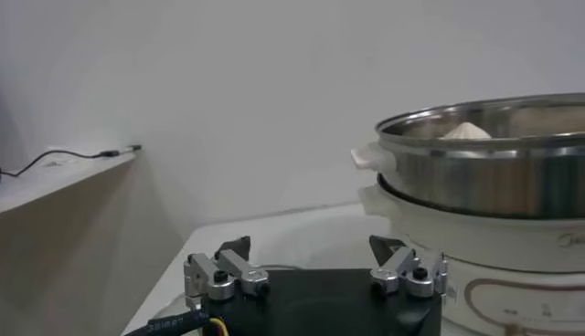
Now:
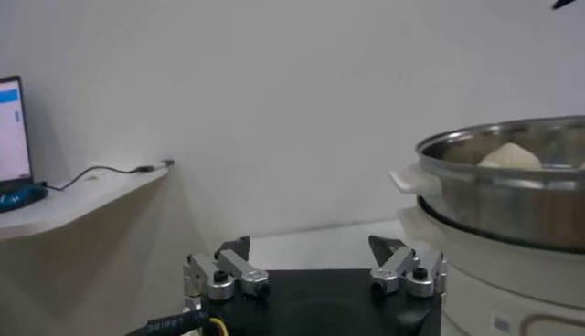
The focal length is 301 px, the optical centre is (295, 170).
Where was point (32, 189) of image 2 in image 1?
out of view
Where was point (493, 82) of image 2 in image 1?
[455, 66]
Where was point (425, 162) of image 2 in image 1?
[382, 139]
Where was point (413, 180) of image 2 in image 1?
[369, 156]
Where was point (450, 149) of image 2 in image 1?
[409, 130]
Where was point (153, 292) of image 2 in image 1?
[122, 280]
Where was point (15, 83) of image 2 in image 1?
out of view
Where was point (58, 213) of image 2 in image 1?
[8, 197]
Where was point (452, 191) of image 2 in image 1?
[407, 165]
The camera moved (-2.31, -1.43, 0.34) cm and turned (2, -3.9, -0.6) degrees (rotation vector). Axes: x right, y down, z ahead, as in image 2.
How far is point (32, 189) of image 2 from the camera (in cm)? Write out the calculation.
In image 1: out of view, so can't triangulate
Depth: about 54.3 cm
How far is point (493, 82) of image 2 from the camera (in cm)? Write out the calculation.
In image 1: (455, 66)
Lens distortion: small
With the camera's turn undone = (455, 66) rotated by (-2, 3.9, 0.6) degrees = (481, 76)
Disparity in x = 481 - 493 = -12 px
Pixels from centre = 481 - 295 = 186 px
Depth = (focal length * move right - pixels from centre * move ahead) / disparity = (301 * (-2.31) - 186 * 0.34) / (-12) = (-695.31 - 63.24) / (-12) = -758.55 / (-12) = 63.2 cm
